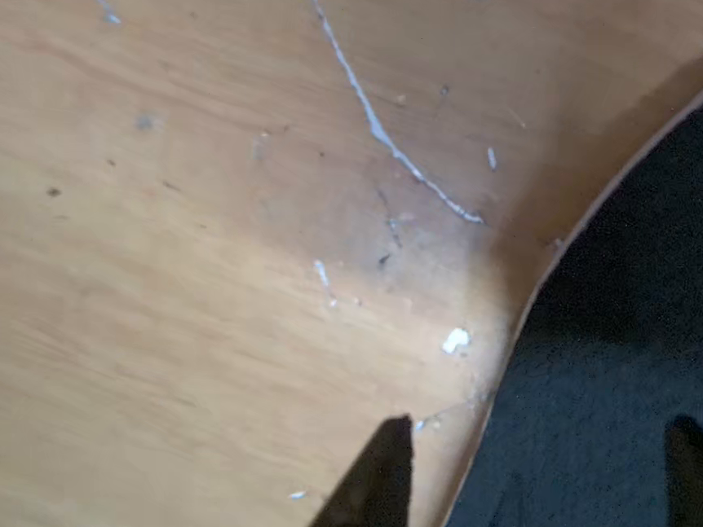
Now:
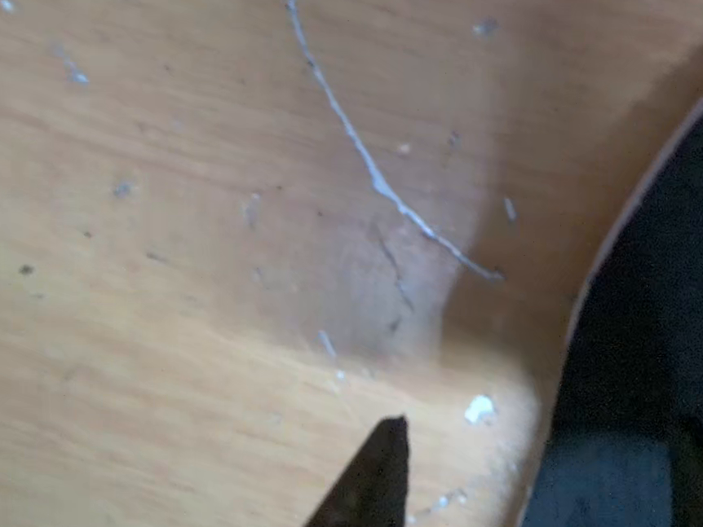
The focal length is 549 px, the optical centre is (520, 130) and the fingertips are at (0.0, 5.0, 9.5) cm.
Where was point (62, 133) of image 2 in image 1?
[94, 68]
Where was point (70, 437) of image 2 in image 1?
[83, 350]
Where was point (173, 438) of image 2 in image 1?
[177, 355]
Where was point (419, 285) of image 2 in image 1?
[407, 224]
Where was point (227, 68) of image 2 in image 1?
[245, 18]
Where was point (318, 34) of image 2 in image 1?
out of view
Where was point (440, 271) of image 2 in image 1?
[427, 212]
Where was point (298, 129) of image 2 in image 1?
[307, 76]
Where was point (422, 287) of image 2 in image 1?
[409, 226]
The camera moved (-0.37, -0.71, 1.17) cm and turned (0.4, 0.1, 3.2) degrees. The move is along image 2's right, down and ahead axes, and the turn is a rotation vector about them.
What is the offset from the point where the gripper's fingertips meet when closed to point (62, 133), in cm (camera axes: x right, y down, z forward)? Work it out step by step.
Match in image 1: (94, 68)
Lens distortion: small, but non-square pixels can throw off triangulation
Estimated depth ≈ 10.5 cm
Right of the camera = (x − centre x) × depth / focal length = (62 − 520) × 10.5 / 549 = -8.8 cm
Down from the camera = (y − centre y) × depth / focal length = (133 − 130) × 10.5 / 549 = 0.1 cm
From the fingertips = (right, down, depth) − fingertips = (-8.8, 0.1, 10.5) − (0.0, 5.0, 9.5) = (-8.8, -4.9, 1.0) cm
Between the fingers? no
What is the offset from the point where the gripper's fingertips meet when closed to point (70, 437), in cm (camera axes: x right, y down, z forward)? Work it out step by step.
Match in image 1: (83, 350)
Lens distortion: small
Corrected for the turn = (83, 350) rotated by (-0.4, -0.1, -3.2) degrees = (93, 379)
Shift in y = 379 − 437 = -58 px
Pixels from centre = 379 − 130 = 249 px
Depth = (focal length × move down − pixels from centre × move ahead) / shift = (549 × (-0.71) − 249 × 1.17) / (-58) = (-389.79 − 291.33) / (-58) = -681.12 / (-58) = 11.7 cm
Right of the camera ≈ -9.7 cm
Down from the camera ≈ 6.2 cm
From the fingertips = (right, down, depth) − fingertips = (-9.7, 6.2, 11.7) − (0.0, 5.0, 9.5) = (-9.7, 1.2, 2.2) cm
Between the fingers? no
